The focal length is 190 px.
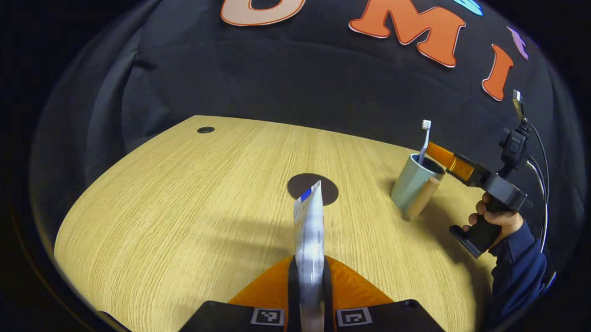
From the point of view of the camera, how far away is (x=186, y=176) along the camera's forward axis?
377 millimetres

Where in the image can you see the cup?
(410,182)

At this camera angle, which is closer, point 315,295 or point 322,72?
point 315,295

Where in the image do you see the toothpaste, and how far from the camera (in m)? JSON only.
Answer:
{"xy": [309, 238], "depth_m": 0.124}

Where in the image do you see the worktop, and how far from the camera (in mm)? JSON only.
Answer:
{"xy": [182, 209], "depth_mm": 293}

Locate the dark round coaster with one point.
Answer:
(301, 184)

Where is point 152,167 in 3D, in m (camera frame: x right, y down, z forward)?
(-0.382, -0.003, 0.390)

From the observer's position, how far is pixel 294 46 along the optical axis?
21.63 inches

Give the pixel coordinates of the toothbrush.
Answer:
[426,126]

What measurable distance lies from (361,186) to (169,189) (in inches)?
17.05

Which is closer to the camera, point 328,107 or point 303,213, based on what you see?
point 303,213

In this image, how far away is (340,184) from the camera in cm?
41.0

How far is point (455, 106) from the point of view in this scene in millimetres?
449

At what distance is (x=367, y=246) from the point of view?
0.26 metres

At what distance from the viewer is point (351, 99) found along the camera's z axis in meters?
0.66

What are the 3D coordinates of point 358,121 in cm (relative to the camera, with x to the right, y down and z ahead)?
(25.1, -21.0, 70.6)

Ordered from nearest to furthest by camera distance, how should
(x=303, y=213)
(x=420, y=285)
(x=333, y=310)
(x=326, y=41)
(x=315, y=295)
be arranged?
(x=333, y=310) < (x=315, y=295) < (x=303, y=213) < (x=420, y=285) < (x=326, y=41)

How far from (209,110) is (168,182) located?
1.663ft

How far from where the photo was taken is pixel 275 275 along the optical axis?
0.11m

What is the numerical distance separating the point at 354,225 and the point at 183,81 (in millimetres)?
889

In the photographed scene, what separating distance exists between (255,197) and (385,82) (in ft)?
2.11

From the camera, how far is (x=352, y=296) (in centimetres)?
7.6
